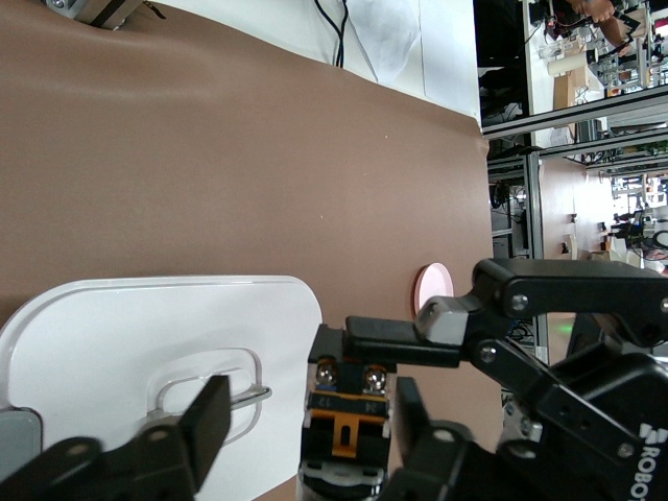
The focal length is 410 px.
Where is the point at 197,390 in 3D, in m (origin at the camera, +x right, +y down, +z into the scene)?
(-0.131, 0.128, 0.379)

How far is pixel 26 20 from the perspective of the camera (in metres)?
0.412

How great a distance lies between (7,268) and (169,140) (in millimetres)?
233

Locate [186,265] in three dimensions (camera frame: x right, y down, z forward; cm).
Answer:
(-20.1, 1.4, 53.7)

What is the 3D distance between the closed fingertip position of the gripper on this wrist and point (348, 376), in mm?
36

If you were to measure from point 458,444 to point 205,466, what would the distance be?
0.265ft

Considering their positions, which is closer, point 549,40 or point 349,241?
point 349,241

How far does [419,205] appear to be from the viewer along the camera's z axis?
3.292ft

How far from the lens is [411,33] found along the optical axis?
101.0 cm

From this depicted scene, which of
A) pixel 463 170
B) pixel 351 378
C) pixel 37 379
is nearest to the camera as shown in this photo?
pixel 351 378

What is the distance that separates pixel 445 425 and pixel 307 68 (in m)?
0.716

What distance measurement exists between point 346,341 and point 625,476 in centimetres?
14.1

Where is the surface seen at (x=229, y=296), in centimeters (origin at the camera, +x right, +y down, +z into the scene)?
(-10.9, 4.2, 40.7)

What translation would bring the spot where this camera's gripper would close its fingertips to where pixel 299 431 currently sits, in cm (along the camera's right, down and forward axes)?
(-3.5, 14.7, 31.3)

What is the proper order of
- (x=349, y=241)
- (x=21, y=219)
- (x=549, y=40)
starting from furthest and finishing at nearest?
1. (x=549, y=40)
2. (x=349, y=241)
3. (x=21, y=219)

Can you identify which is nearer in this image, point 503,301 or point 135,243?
point 503,301

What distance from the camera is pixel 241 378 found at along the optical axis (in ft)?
1.373

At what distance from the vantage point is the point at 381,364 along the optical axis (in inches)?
8.06

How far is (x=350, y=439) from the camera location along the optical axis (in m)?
0.191

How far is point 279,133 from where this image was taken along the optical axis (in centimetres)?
66.7

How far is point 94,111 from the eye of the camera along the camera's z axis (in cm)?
45.7

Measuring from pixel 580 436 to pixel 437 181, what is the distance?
95.0 centimetres

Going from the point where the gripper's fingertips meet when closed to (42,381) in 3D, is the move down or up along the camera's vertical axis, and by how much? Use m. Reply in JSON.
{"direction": "down", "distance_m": 0.028}

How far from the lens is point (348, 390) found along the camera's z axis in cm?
19.5

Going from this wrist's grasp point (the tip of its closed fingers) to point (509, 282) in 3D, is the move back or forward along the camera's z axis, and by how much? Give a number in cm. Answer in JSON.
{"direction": "forward", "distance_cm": 3.8}

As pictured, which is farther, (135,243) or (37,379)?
(135,243)

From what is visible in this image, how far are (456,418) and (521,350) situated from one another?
1042 millimetres
